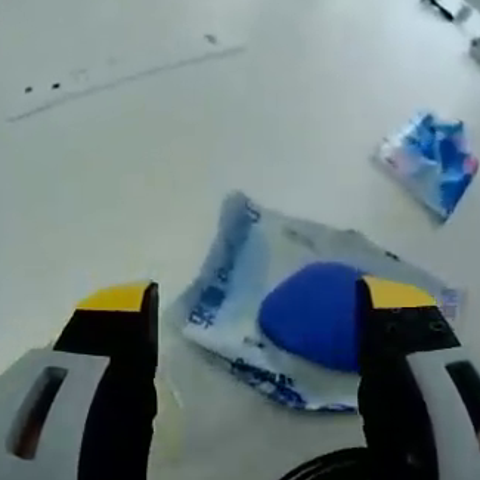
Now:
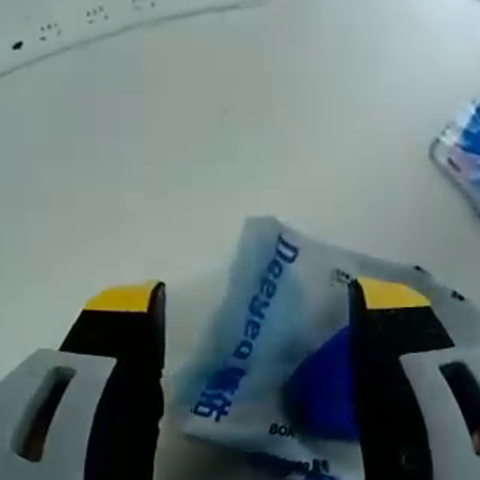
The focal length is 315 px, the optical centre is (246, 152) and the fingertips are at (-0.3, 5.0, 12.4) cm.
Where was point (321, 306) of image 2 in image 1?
[279, 253]
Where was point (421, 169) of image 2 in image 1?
[366, 169]
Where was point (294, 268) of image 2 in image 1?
[258, 227]
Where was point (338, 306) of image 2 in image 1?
[292, 254]
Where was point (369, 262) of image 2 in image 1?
[313, 225]
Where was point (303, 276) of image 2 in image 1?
[265, 233]
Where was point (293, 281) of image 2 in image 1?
[258, 236]
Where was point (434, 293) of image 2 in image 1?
[370, 250]
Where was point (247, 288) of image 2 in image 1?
[224, 238]
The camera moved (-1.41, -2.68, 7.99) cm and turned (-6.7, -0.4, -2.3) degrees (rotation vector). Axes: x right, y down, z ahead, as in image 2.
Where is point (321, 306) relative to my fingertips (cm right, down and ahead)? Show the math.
Same point in image 1: (279, 253)
Lens distortion: too large to triangulate
Depth by eye ≈ 13.2 cm
Right of the camera ≈ 3.5 cm
Down from the camera ≈ 7.2 cm
From the fingertips = (right, down, depth) − fingertips = (3.5, 7.2, 13.2) − (-0.3, 5.0, 12.4) = (3.8, 2.2, 0.8) cm
Between the fingers? no
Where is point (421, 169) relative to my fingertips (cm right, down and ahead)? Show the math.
Same point in image 1: (366, 169)
Lens distortion: too large to triangulate
Depth by eye ≈ 20.9 cm
Right of the camera ≈ 13.1 cm
Down from the camera ≈ 1.2 cm
From the fingertips = (right, down, depth) − fingertips = (13.1, 1.2, 20.9) − (-0.3, 5.0, 12.4) = (13.4, -3.8, 8.5) cm
Between the fingers? no
